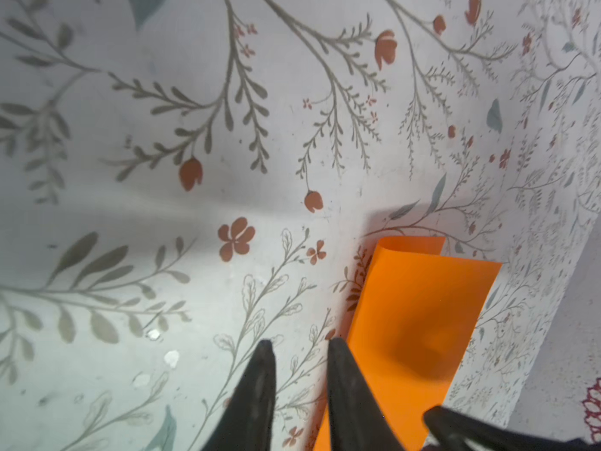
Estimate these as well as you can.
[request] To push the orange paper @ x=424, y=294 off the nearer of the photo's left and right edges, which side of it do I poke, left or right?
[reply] Left
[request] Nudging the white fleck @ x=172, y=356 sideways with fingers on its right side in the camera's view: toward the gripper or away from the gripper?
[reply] Away from the gripper
